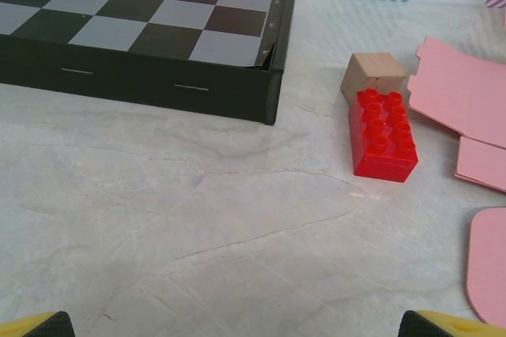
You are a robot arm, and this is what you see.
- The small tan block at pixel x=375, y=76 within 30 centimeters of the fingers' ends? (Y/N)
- Y
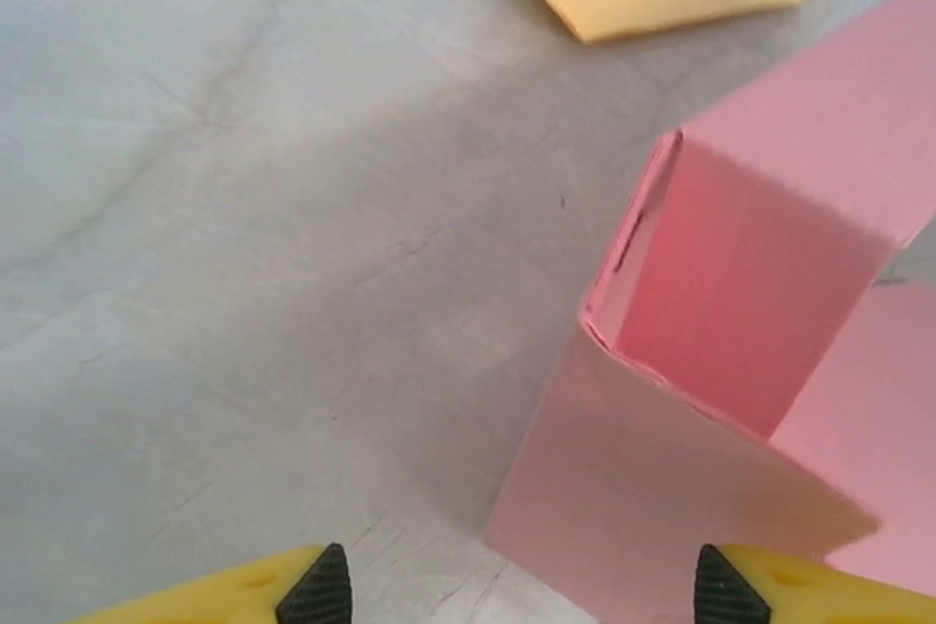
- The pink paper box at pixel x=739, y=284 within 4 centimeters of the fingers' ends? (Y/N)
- N
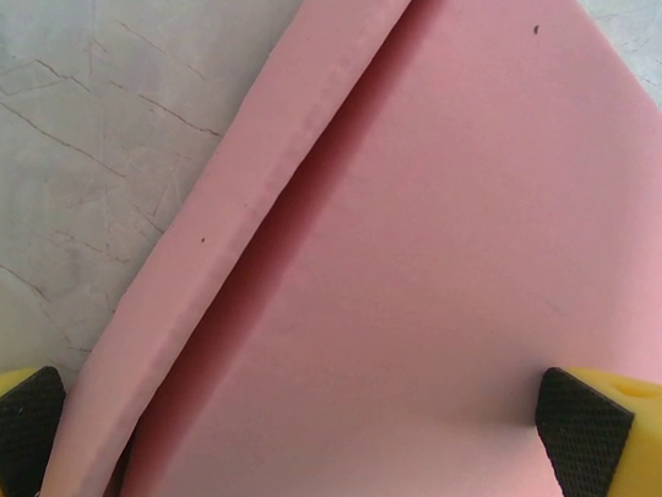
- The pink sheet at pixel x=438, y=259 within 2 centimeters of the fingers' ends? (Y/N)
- N
